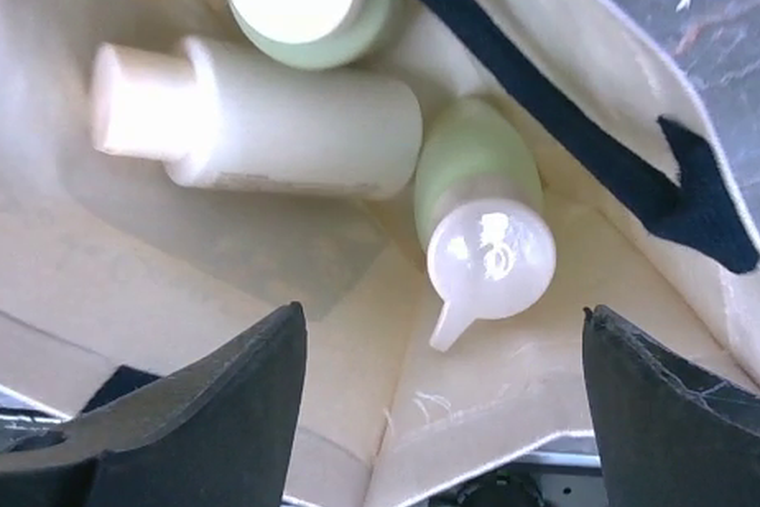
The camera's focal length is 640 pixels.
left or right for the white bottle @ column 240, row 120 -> left
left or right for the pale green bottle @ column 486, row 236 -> right
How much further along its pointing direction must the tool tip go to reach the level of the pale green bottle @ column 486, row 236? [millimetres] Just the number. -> 69
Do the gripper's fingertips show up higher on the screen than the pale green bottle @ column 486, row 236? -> no
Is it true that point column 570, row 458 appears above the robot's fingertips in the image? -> no
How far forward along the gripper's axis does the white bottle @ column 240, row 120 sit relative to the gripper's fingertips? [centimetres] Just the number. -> 14.3
